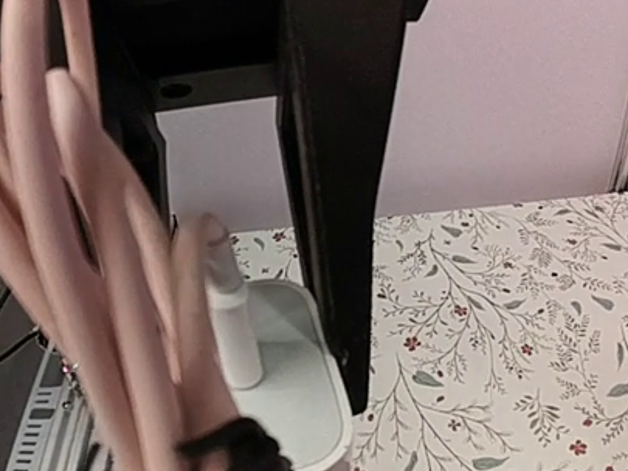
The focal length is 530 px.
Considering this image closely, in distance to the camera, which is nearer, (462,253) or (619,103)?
(462,253)

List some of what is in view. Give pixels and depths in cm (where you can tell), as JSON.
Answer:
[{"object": "white plug", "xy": [238, 332], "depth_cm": 7.8}, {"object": "coiled pink cable", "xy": [100, 313]}]

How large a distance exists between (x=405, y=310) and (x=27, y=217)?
0.56 metres

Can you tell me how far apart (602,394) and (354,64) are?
0.52 metres

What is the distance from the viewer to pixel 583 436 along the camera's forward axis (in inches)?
17.20

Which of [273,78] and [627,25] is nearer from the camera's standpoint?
[273,78]

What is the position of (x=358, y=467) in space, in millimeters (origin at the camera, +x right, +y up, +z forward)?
(43, -205, 439)

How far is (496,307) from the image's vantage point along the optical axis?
1.915 ft

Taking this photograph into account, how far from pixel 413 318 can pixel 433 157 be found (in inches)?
10.65

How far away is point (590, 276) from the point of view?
609 mm

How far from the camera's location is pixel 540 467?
0.42m

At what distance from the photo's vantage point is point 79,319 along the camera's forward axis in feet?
0.17

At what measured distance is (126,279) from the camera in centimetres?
5.4

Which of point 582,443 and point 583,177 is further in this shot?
point 583,177

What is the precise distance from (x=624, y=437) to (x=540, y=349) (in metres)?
0.14

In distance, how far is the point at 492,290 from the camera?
0.61 meters

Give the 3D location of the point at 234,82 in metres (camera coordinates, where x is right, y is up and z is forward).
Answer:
(-0.019, 0.037, 0.125)

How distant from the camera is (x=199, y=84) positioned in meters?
0.12
